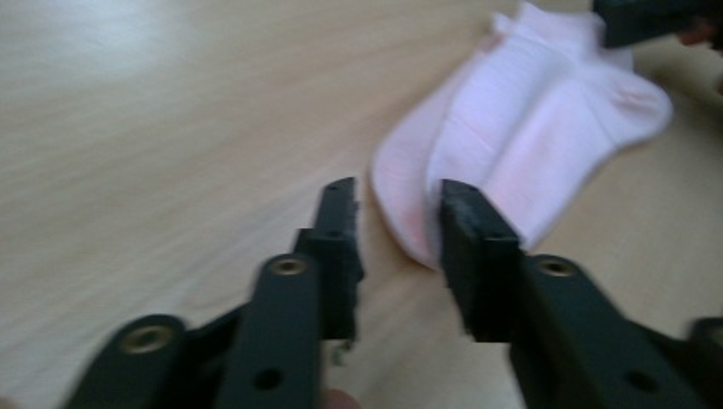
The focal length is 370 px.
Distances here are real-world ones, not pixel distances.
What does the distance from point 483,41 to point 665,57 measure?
17.9 cm

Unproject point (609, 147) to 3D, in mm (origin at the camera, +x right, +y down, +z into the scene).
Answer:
(123, -28, 182)

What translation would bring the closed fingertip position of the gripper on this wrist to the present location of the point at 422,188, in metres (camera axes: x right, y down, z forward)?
(0.010, -0.013, 0.009)

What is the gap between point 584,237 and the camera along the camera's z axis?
0.156 meters

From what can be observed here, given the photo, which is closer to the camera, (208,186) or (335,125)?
(208,186)

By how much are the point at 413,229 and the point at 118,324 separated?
82 millimetres

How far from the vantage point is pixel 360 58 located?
169 mm

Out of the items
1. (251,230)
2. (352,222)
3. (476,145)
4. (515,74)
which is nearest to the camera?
(352,222)

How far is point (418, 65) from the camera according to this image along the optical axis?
180mm

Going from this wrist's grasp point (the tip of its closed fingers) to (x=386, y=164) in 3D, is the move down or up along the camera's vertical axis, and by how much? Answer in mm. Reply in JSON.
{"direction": "up", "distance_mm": 21}

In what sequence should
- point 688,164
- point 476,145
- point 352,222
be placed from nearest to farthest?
point 352,222
point 476,145
point 688,164

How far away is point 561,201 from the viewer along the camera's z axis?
0.505 feet

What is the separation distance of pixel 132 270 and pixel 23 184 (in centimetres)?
3.9

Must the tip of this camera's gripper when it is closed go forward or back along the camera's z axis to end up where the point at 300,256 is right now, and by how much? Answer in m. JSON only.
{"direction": "back", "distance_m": 0.040}

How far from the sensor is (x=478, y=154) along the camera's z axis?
142 millimetres

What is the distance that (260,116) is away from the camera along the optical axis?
136 millimetres

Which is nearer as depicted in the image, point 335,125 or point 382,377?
point 382,377

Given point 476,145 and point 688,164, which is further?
point 688,164

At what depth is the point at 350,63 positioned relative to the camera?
0.165 meters

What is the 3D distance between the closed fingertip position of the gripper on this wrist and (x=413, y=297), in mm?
24

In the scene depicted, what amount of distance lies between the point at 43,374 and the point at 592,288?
115 mm

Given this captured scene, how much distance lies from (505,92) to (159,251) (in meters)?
0.153

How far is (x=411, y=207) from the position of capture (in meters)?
0.116

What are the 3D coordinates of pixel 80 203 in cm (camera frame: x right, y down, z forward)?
(-7.8, 0.0, 10.2)

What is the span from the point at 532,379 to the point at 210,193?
9.9cm

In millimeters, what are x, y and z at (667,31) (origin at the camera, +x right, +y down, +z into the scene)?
(158, -90, 190)

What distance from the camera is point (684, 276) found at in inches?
6.40
